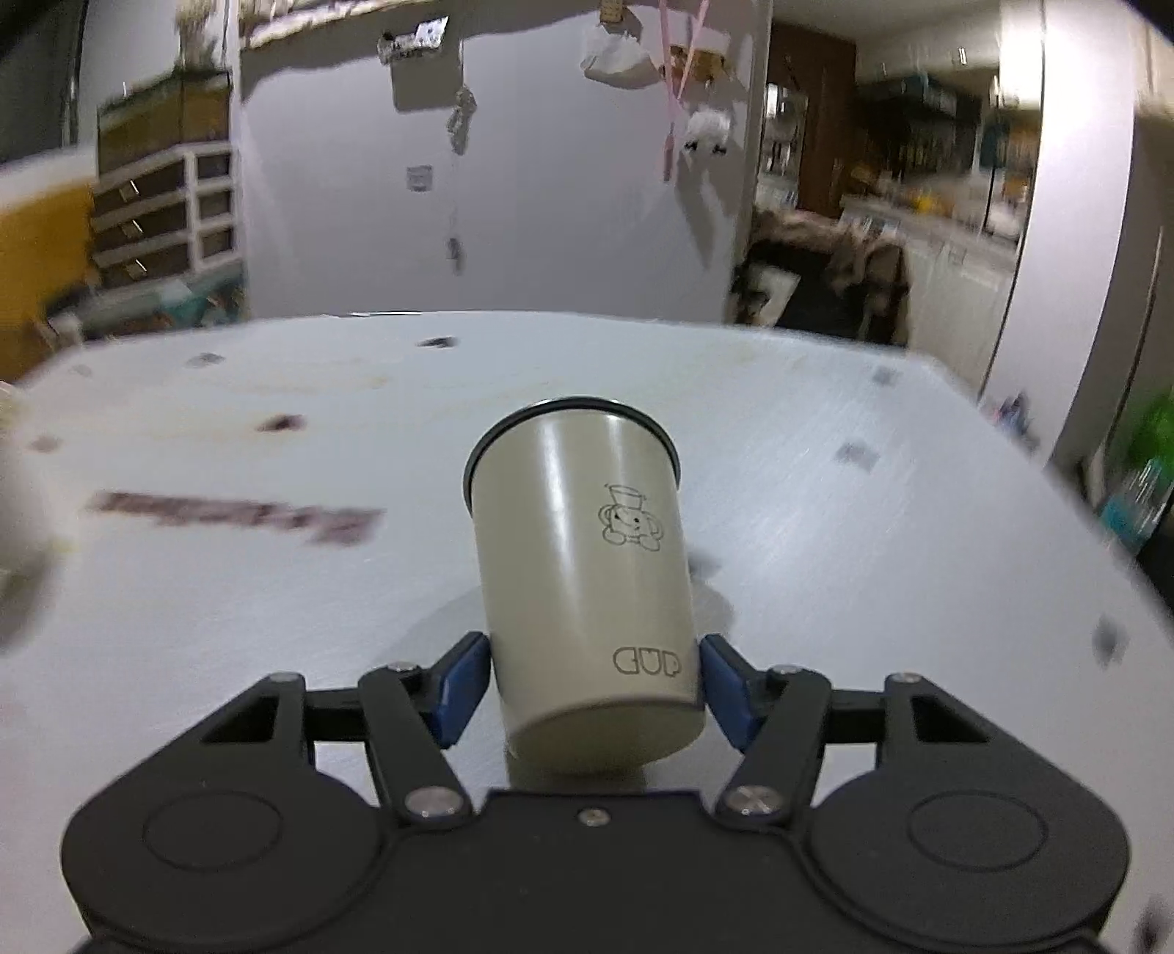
[request] how big is the cream cup lengthwise
[reply] Approx. 11 cm
[request] The white table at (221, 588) is how far from the camera?
[reply] Approx. 21 cm
[request] I'm curious how wide the cream cup is.
[reply] Approx. 5 cm
